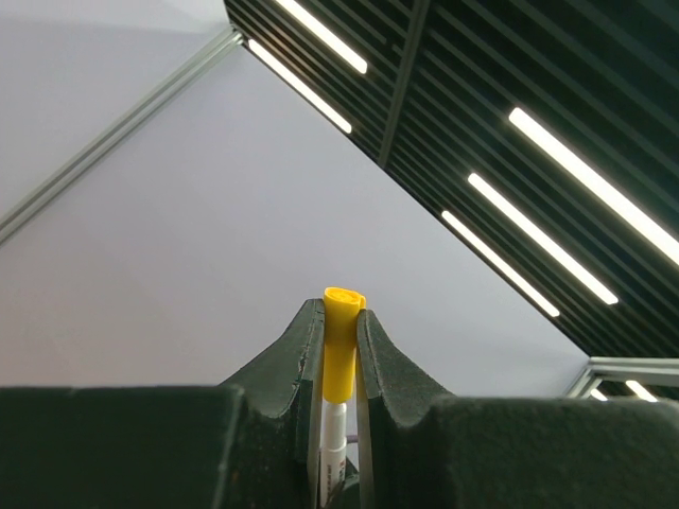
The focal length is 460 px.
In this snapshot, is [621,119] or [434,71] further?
[434,71]

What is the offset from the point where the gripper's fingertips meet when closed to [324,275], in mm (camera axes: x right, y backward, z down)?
(-30, -751, 21)

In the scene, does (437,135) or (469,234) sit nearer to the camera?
(437,135)

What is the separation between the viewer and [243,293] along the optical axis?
0.89 m

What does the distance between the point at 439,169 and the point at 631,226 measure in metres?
1.23

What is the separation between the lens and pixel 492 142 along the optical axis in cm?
239.4

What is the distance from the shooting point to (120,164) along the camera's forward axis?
944mm

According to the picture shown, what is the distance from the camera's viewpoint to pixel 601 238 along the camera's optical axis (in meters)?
2.28

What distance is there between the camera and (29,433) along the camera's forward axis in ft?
0.11

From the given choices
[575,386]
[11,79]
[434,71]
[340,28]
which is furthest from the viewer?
[340,28]

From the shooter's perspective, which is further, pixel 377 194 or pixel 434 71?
pixel 434 71

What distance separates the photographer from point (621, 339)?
2812mm

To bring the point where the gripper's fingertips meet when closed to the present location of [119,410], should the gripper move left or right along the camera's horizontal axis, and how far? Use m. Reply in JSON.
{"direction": "left", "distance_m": 0.016}

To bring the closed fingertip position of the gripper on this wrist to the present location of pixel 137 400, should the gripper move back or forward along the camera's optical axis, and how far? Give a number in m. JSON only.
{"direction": "back", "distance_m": 0.115}

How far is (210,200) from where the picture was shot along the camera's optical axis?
0.93m

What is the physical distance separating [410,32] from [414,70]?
0.25 metres

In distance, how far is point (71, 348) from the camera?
33.89 inches

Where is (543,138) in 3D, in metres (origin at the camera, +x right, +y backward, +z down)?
(0.922, -2.058, -0.524)

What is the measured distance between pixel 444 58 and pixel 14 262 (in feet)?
6.51

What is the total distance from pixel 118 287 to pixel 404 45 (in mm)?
1977

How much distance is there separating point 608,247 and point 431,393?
2.57 meters

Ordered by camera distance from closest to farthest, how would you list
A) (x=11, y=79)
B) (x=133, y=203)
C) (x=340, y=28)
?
(x=11, y=79) < (x=133, y=203) < (x=340, y=28)

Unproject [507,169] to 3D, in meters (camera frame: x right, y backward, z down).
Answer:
(0.901, -2.449, -0.458)

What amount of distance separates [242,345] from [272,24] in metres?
2.99

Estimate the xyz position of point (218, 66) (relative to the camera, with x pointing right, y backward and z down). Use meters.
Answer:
(-0.264, -0.997, -0.409)

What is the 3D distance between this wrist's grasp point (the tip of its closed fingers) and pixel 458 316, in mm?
780

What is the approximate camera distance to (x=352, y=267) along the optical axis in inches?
35.60
